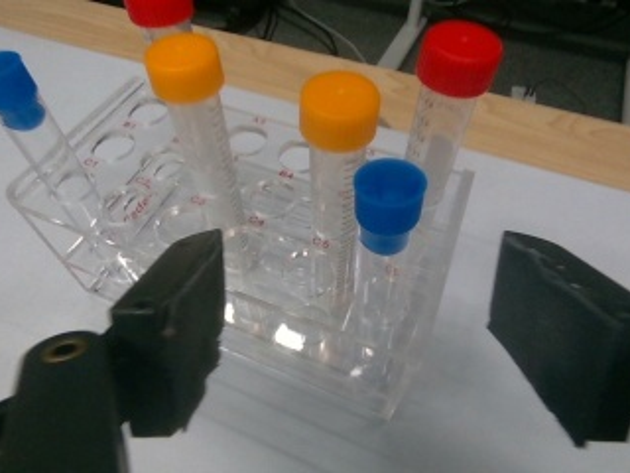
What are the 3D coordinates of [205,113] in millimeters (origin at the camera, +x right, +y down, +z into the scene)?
(-33, -37, 129)

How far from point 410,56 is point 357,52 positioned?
7.15 inches

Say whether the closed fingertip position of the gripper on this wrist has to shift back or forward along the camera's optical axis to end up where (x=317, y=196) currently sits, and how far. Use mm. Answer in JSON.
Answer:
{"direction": "forward", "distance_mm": 21}

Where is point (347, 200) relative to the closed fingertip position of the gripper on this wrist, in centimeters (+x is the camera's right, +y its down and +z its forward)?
(0.1, -1.8, 2.1)

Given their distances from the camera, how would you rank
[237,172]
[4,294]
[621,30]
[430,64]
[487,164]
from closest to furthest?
[430,64] < [237,172] < [4,294] < [487,164] < [621,30]

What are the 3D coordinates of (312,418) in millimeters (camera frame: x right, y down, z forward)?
(-1, 75, 177)

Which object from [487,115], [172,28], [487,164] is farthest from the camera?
[487,115]

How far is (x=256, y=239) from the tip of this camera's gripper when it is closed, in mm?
45

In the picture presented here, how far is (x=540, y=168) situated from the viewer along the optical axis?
11.55 inches

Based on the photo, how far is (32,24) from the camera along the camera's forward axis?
0.40 meters

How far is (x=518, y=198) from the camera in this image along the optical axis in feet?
0.82

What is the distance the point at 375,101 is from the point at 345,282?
56mm

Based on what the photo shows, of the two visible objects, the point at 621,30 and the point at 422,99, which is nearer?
the point at 422,99

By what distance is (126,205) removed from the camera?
6.09 inches

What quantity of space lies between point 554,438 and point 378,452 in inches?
2.83

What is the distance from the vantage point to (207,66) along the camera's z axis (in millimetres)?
118

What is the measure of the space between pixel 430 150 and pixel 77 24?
0.41m

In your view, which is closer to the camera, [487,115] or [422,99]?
[422,99]

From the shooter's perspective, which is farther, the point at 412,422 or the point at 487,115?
the point at 487,115

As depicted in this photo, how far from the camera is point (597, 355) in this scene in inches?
2.67

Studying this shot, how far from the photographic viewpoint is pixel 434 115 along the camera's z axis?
124 millimetres

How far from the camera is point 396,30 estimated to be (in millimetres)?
1559

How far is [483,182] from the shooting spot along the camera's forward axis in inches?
10.17

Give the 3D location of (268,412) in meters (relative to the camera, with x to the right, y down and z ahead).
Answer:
(-0.019, 0.073, 0.178)

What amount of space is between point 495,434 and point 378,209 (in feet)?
0.45

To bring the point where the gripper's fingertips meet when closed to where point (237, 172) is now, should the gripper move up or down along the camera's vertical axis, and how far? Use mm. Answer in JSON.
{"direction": "up", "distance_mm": 30}

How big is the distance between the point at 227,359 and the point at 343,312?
0.276ft
